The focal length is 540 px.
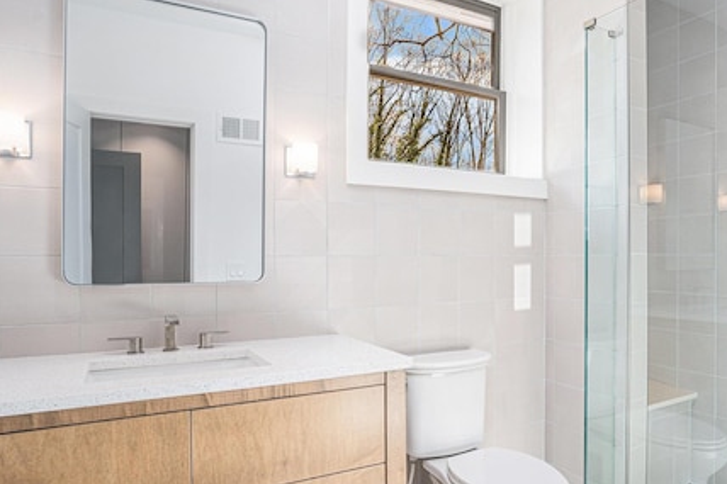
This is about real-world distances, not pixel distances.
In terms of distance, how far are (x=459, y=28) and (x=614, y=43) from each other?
2.92ft

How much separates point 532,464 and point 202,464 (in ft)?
3.63

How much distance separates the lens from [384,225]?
2.19 meters

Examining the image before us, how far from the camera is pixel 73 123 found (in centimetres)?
175

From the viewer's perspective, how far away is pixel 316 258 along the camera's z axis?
206cm

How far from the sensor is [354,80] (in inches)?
84.3

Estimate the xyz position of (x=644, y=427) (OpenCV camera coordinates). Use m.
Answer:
(1.11, 0.73, 2.00)

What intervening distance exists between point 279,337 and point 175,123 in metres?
0.81

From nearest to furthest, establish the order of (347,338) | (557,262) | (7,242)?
(7,242)
(347,338)
(557,262)

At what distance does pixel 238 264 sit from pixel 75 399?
74cm

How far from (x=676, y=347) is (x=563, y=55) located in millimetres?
1416

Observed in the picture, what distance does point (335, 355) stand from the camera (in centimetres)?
165

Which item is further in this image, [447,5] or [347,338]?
[447,5]

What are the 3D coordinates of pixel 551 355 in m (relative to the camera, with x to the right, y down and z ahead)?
(0.91, 0.55, 2.50)

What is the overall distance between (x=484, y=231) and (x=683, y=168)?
0.85 metres

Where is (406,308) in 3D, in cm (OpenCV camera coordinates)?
(19, 28, 222)

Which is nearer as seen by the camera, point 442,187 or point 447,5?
point 442,187

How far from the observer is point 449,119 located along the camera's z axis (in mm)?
2702

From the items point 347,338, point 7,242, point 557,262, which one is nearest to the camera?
point 7,242

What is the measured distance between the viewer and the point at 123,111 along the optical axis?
71.3 inches

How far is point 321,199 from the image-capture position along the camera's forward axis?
2.07 m

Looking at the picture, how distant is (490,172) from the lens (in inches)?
104

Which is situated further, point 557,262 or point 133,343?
point 557,262
